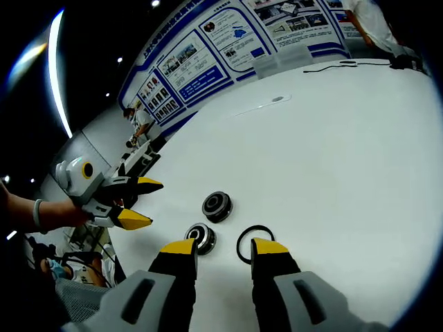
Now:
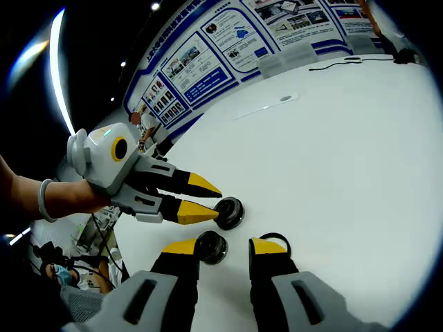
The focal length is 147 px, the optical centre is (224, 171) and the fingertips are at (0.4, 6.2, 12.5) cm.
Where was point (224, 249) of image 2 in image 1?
[212, 240]
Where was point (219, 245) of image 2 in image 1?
[207, 236]
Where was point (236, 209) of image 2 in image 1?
[224, 202]
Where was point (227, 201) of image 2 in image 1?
[215, 195]
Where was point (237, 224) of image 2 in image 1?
[225, 217]
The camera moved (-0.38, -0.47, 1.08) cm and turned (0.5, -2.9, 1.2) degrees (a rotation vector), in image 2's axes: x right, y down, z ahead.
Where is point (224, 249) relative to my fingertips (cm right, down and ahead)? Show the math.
In image 1: (212, 240)
Lens distortion: small
With the camera's turn undone = (212, 240) rotated by (-0.5, 2.9, -1.2) degrees = (221, 242)
Disparity in y = 242 - 249 = -7 px, too small to triangulate
Depth ≈ 15.6 cm
Right of the camera ≈ 0.1 cm
Down from the camera ≈ 9.2 cm
From the fingertips = (right, down, depth) - fingertips = (0.1, 9.2, 15.6) - (0.4, 6.2, 12.5) = (-0.3, 3.0, 3.1) cm
Would the fingertips close on that exact spot? no
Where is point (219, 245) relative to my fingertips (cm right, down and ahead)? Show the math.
In image 1: (207, 236)
Lens distortion: small
With the camera's turn undone = (207, 236) rotated by (-0.5, 2.9, -1.2) degrees = (216, 238)
Disparity in y = 238 - 245 = -7 px, too small to triangulate
Depth ≈ 15.3 cm
Right of the camera ≈ -0.6 cm
Down from the camera ≈ 8.5 cm
From the fingertips = (right, down, depth) - fingertips = (-0.6, 8.5, 15.3) - (0.4, 6.2, 12.5) = (-1.0, 2.3, 2.8) cm
Would the fingertips close on that exact spot? no
